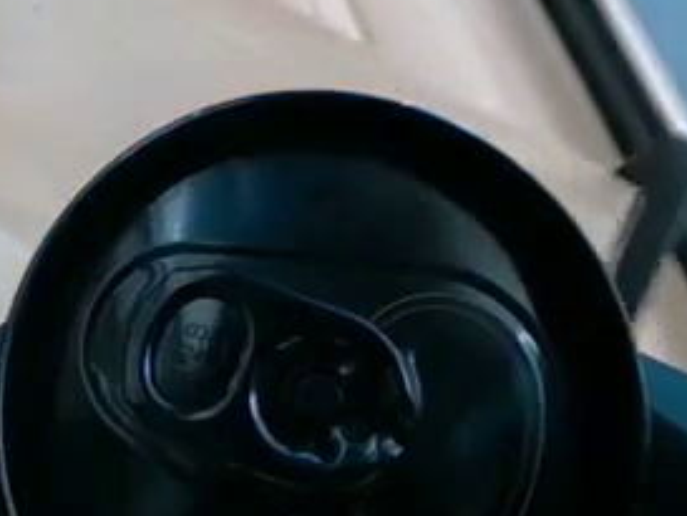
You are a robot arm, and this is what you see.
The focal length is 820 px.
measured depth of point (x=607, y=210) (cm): 25.2
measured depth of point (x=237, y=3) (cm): 25.3
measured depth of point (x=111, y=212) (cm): 7.6
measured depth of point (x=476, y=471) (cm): 7.7
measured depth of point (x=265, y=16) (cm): 25.3
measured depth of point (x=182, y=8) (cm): 25.0
